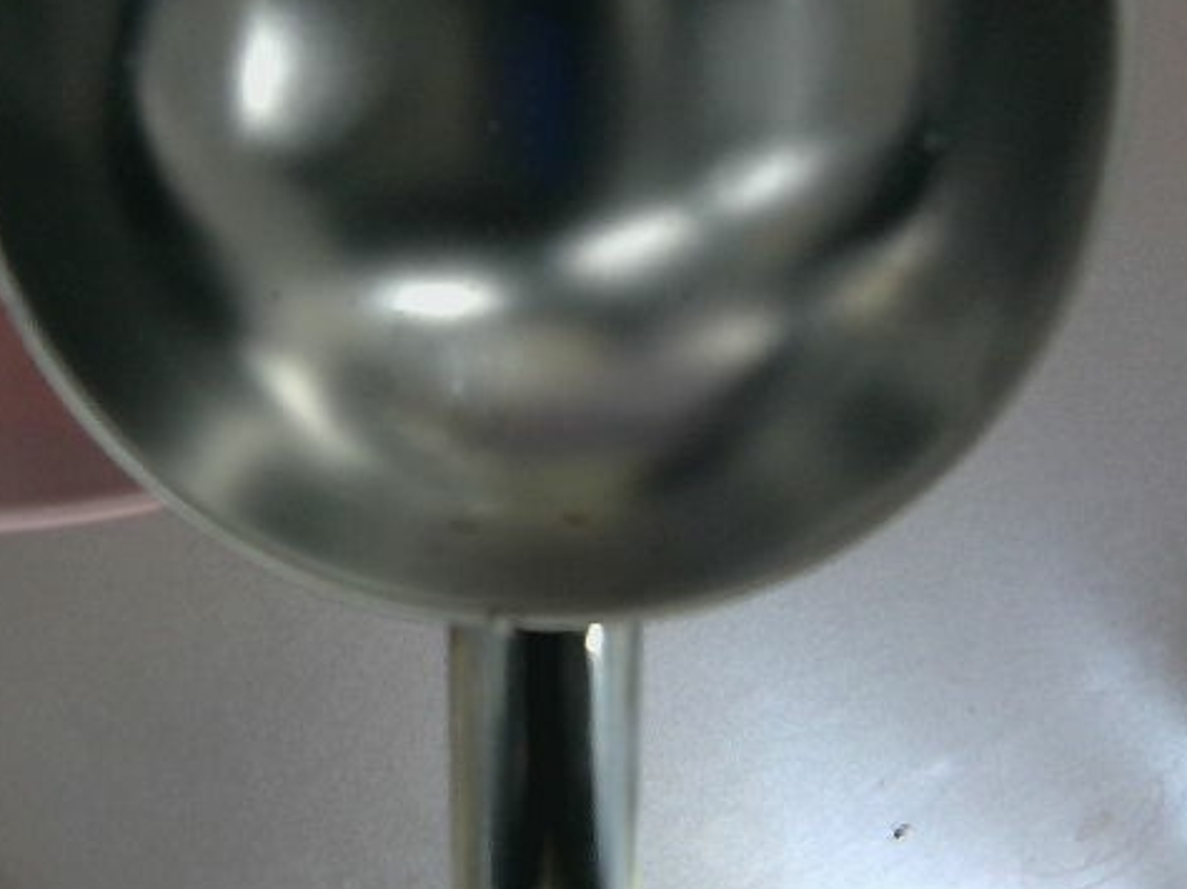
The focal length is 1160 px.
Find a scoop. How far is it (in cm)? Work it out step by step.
Pixel: (537, 166)
Edges: (31, 340), (1040, 340)
Span in pixels = 1040 - 31 = 1009 px
Actual span ≈ 10.1 cm
Depth = focal length × actual span / span in pixels = 1160 × 10.1 / 1009 = 11.6 cm
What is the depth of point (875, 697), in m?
0.355
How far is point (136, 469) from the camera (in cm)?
10.6
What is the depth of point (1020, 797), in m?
0.403
